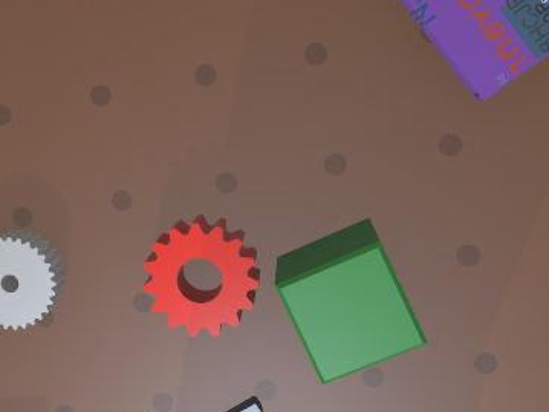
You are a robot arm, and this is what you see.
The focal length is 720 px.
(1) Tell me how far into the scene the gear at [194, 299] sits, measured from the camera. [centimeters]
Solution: roughly 25.8 centimeters
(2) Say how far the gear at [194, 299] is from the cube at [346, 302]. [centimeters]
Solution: roughly 5.7 centimeters
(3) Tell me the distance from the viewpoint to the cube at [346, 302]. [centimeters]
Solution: roughly 23.1 centimeters
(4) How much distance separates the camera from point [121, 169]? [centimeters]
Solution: roughly 26.1 centimeters
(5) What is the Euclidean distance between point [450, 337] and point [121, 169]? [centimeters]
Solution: roughly 13.2 centimeters
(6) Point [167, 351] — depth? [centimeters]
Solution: roughly 27.4 centimeters
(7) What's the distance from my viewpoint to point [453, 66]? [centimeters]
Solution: roughly 24.9 centimeters
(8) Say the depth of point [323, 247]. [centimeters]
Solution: roughly 24.9 centimeters
